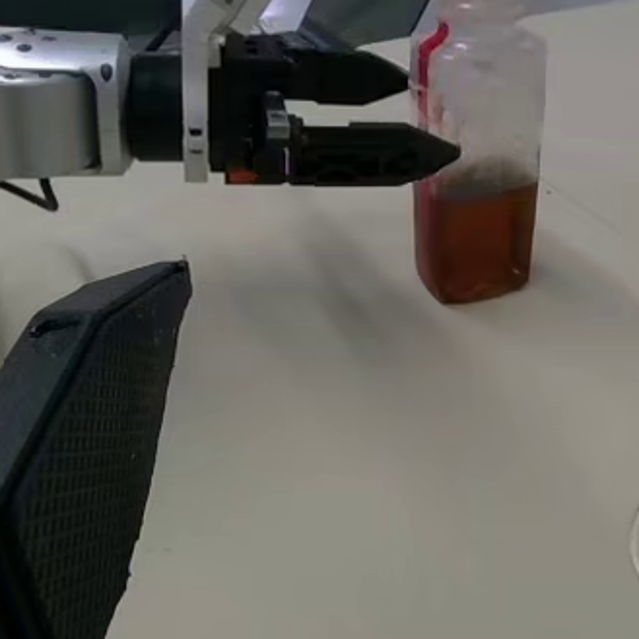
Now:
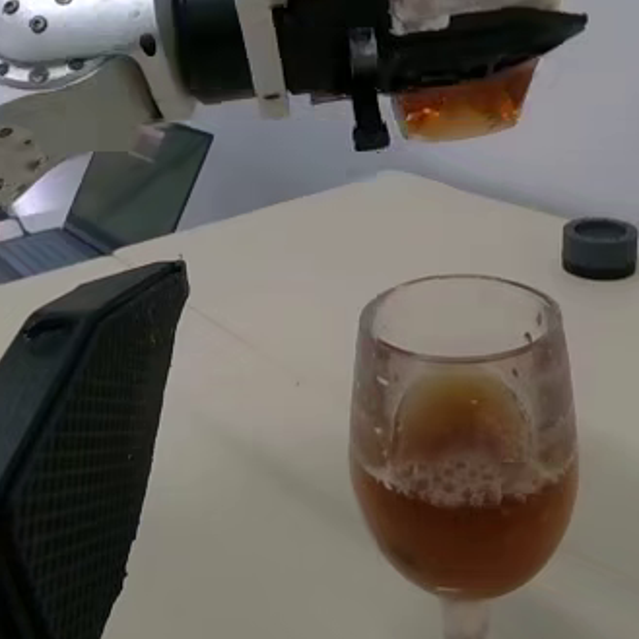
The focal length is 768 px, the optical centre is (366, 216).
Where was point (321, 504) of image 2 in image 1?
[570, 301]
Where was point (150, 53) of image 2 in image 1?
moved
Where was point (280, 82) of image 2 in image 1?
moved
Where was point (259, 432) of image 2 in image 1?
hidden
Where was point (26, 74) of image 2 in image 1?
moved
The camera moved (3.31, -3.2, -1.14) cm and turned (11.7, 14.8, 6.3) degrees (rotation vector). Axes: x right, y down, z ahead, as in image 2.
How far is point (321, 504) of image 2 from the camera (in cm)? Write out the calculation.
Match in image 1: (570, 301)
Lens distortion: small
Corrected for the turn = (570, 301) rotated by (-11.7, -14.8, -6.3) degrees = (388, 448)
Disparity in x = 388 - 321 = 67 px
Pixels from centre = 388 - 366 = 22 px
Depth = (focal length · move right - pixels from centre · move ahead) / disparity = (768 · 3.31 - 22 · (-1.14)) / 67 = (2542.08 - (-25.08)) / 67 = 2567.16 / 67 = 38.3 cm
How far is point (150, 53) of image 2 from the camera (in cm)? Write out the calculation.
Match in image 1: it moved, so can't triangulate
Depth by eye ≈ 24.9 cm
